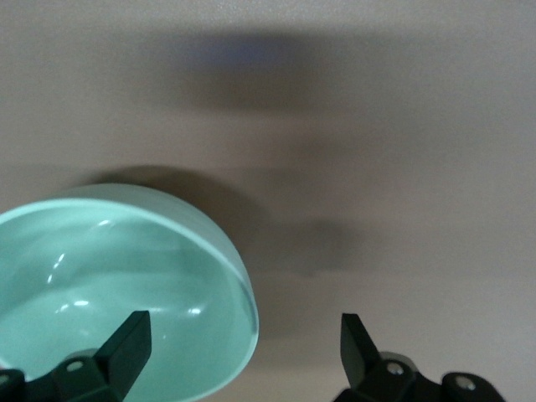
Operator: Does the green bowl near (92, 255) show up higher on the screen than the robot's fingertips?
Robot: yes
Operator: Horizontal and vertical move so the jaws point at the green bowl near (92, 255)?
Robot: left 3.5 in; up 1.1 in
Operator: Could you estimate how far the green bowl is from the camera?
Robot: 7.1 in
